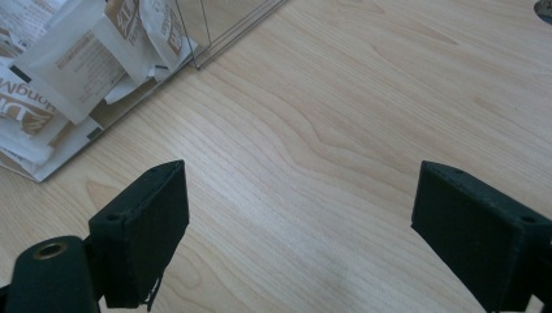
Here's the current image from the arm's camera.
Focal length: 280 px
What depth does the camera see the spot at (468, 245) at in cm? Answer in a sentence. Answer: The spot at (468, 245) sits about 7.4 cm away.
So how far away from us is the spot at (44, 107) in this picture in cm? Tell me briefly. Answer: Estimated at 15.8 cm.
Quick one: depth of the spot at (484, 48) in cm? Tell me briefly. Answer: Depth: 24.5 cm.
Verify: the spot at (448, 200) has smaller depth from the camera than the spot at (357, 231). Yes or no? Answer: Yes
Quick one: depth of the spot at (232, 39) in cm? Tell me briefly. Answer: About 25.0 cm from the camera.
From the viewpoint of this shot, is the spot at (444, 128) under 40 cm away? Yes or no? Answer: Yes
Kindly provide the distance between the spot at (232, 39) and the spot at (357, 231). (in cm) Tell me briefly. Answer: Approximately 19.0 cm.
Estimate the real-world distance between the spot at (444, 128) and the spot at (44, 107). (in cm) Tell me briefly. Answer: About 25.7 cm apart.
